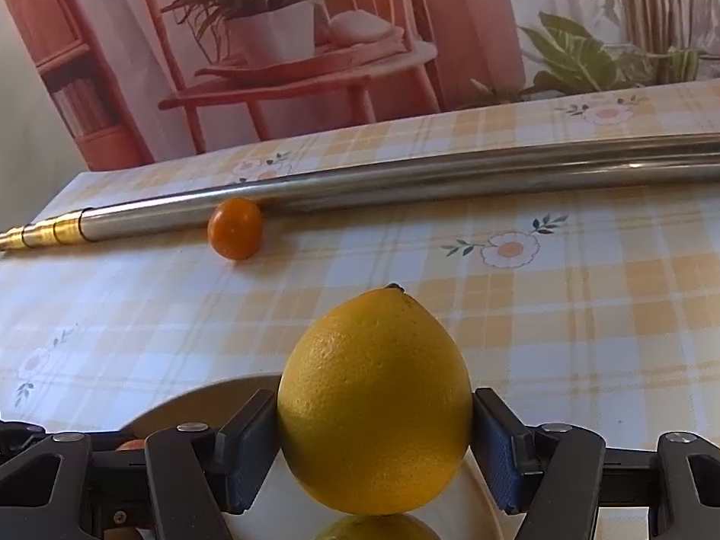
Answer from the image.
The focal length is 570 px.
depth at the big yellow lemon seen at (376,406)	118 mm
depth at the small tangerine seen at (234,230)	347 mm
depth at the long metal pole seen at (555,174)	307 mm
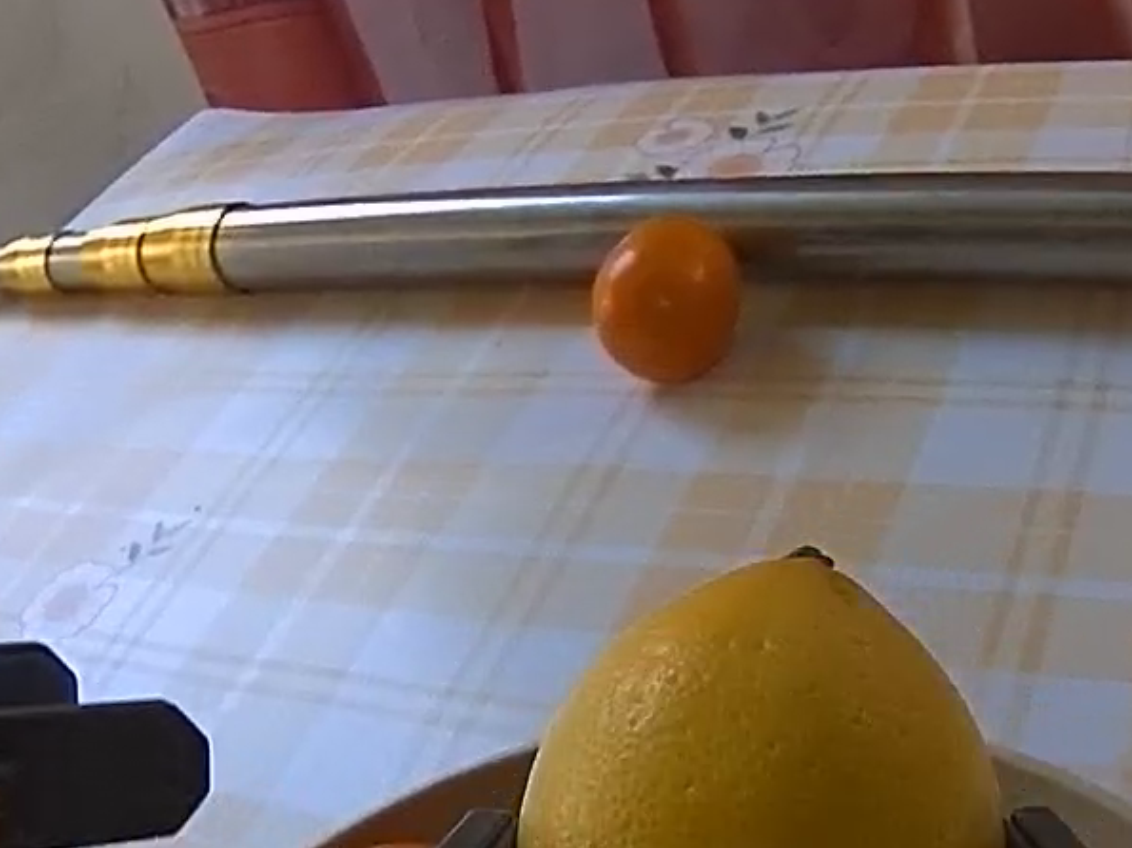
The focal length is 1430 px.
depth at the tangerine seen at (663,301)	330 mm
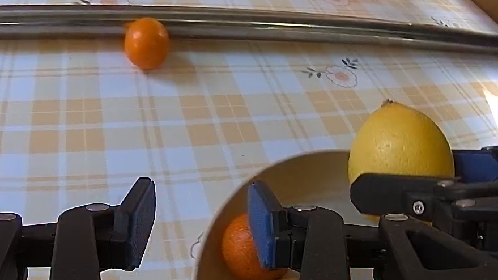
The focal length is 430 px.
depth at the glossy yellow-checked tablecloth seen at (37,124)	269 mm
